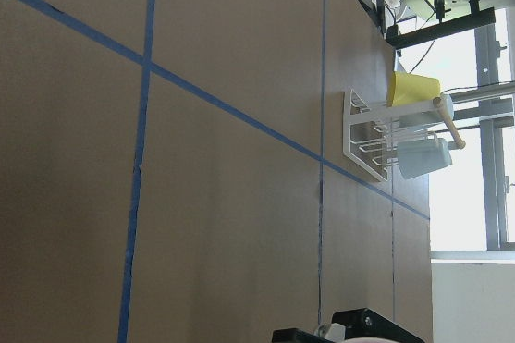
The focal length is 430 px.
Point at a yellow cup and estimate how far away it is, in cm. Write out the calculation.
Position in the image: (407, 88)
Edges: (414, 75), (414, 102)
Size in pixels = 102 - 75 = 27 px
Actual size ≈ 5.0 cm
Depth = focal length · actual size / size in pixels = 430 · 5.0 / 27 = 79.6 cm
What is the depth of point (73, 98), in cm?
35.0
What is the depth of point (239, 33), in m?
0.553
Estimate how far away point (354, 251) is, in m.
0.832
